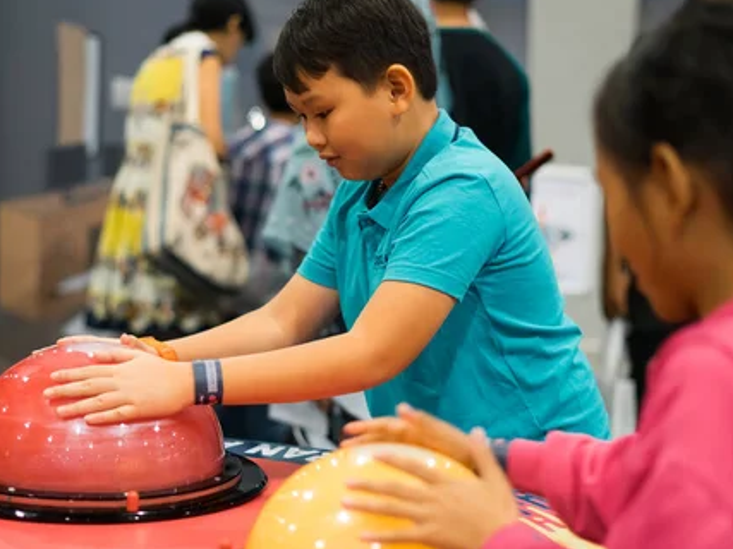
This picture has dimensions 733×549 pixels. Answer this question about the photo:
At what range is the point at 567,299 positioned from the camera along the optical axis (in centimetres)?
543

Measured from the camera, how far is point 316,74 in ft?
5.55

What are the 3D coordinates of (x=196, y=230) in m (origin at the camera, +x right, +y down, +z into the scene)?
(-0.51, -0.13, 3.76)

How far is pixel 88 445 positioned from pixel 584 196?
13.0 ft

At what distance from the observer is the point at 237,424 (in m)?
3.79

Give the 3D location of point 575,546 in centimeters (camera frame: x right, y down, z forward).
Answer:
(25, 32, 148)

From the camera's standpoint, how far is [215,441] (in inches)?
66.3

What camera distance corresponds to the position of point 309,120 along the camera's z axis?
1.72 m

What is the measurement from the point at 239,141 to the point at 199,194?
40cm

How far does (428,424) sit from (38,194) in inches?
160

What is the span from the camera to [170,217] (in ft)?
12.3

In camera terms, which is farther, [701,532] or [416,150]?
[416,150]

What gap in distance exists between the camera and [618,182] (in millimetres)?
1025

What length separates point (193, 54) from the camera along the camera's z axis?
382 cm

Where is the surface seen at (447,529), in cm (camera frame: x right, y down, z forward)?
(7, 22, 110)

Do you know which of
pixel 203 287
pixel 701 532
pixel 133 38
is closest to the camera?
pixel 701 532

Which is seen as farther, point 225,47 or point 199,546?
point 225,47

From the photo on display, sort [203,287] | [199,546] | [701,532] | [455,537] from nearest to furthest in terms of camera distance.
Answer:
1. [701,532]
2. [455,537]
3. [199,546]
4. [203,287]

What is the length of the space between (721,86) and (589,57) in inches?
179

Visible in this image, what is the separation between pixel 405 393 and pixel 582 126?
3.77 metres

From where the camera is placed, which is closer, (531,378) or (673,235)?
(673,235)

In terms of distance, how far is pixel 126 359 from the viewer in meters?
1.60

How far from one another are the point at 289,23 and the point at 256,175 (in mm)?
2301
